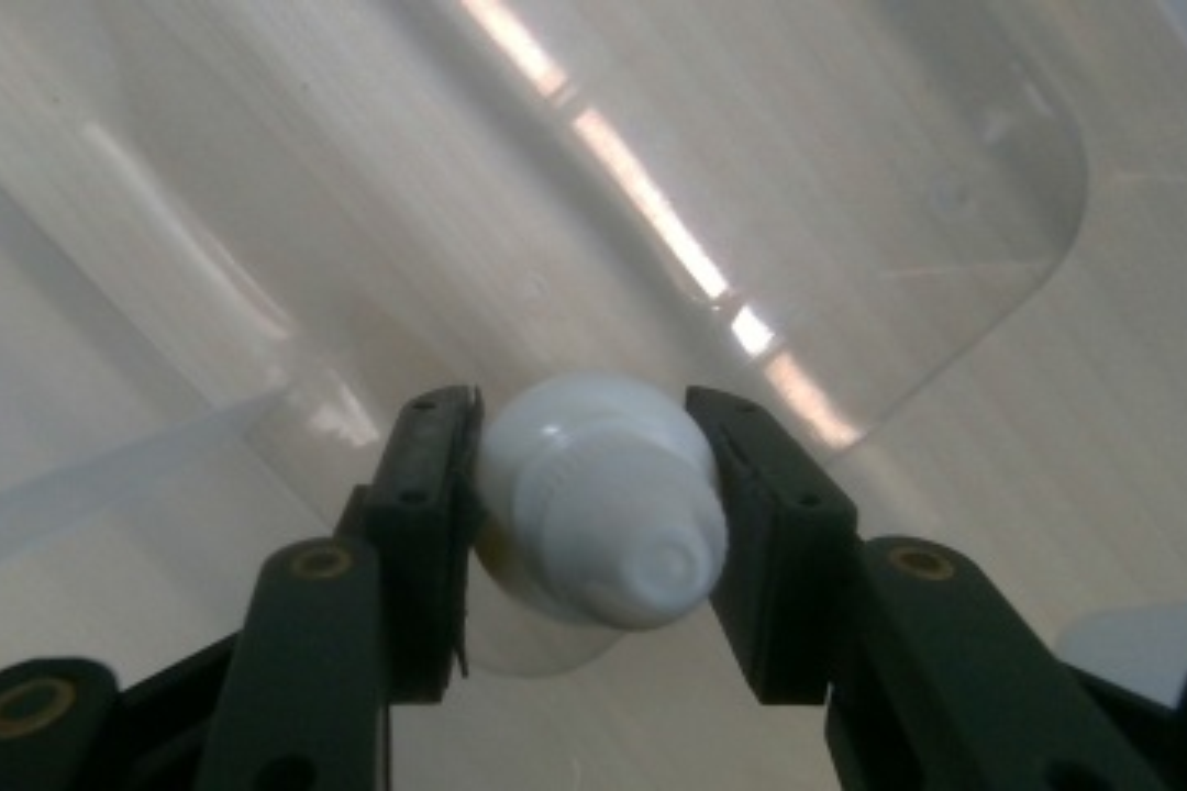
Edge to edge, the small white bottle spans 27 mm.
